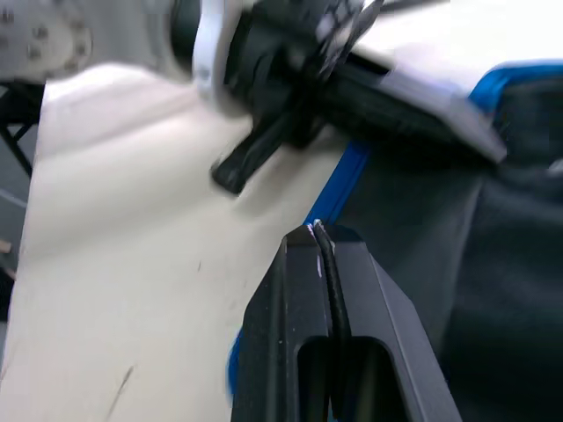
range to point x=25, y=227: 0.196 meters.
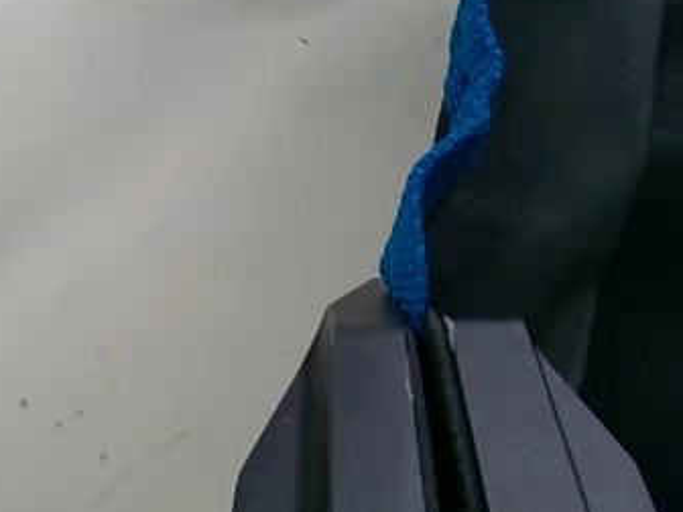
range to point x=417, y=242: 0.090 meters.
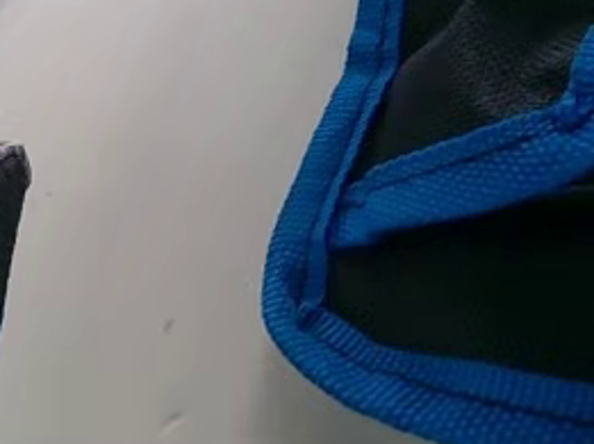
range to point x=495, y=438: 0.115 meters.
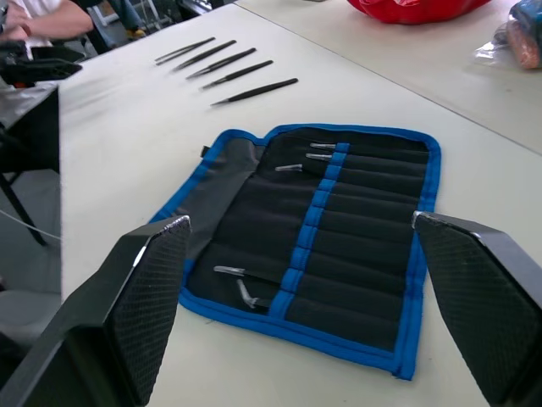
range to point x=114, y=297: 0.058 meters.
